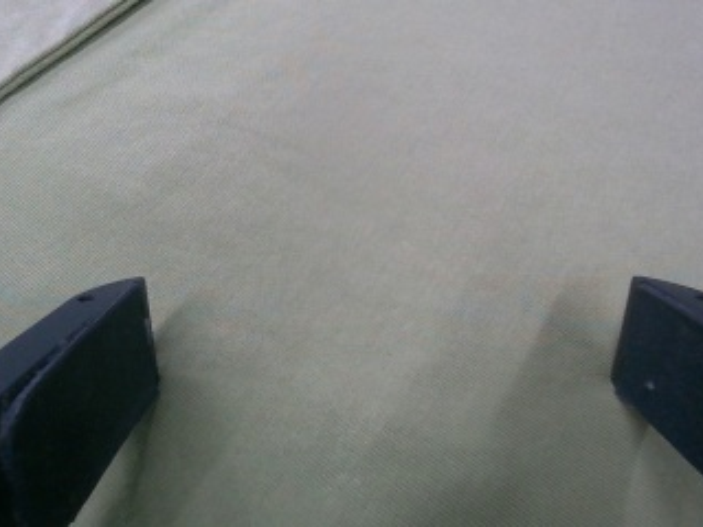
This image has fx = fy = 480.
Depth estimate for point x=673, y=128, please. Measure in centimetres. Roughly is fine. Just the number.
13

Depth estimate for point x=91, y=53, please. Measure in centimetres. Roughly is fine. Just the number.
14

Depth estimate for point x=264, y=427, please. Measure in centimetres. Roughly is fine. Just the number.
9

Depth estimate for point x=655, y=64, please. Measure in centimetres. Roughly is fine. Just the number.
15

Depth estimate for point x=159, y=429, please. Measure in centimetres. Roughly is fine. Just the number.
9

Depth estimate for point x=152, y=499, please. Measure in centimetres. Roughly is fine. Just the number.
9

